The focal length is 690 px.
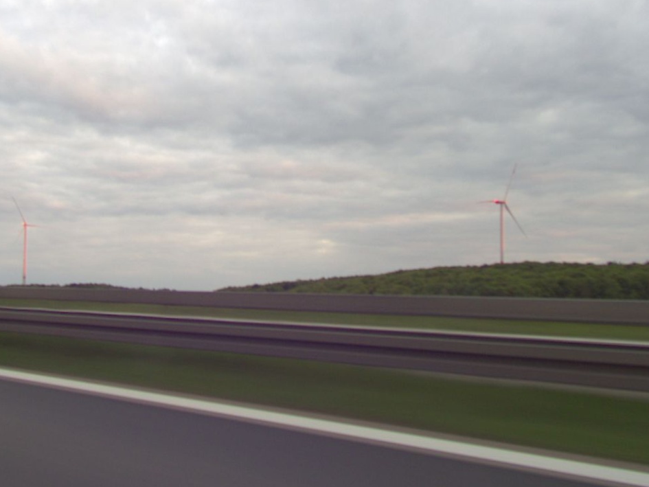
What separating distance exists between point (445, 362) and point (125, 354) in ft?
17.6

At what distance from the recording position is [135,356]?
968 centimetres

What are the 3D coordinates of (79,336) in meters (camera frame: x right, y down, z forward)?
(-3.54, 1.31, 9.48)

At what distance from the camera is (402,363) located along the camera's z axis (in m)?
6.89

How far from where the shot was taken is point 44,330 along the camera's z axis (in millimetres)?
9929

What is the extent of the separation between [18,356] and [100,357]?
1.52 metres

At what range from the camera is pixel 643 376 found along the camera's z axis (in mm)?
5882

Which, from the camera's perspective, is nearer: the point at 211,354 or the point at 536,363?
the point at 536,363

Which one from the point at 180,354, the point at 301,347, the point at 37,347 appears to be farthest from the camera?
the point at 37,347

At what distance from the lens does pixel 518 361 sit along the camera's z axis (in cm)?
647

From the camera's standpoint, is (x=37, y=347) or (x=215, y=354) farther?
(x=37, y=347)

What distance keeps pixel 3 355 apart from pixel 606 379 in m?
8.59

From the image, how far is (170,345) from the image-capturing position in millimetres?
8528

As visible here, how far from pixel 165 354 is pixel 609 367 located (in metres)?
5.93

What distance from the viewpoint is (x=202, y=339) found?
837cm

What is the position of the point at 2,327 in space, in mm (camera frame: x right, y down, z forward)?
(-5276, 1331, 10558)

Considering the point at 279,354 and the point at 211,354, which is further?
the point at 211,354

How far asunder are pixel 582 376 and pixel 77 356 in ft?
23.0

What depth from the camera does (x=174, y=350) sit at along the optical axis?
9844 mm

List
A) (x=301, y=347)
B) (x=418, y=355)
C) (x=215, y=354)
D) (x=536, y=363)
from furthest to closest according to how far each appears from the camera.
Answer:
(x=215, y=354)
(x=301, y=347)
(x=418, y=355)
(x=536, y=363)

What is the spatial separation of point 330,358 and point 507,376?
70.8 inches

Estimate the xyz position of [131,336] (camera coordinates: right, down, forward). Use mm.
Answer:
(-2606, 1212, 8990)

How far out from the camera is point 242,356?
29.0ft
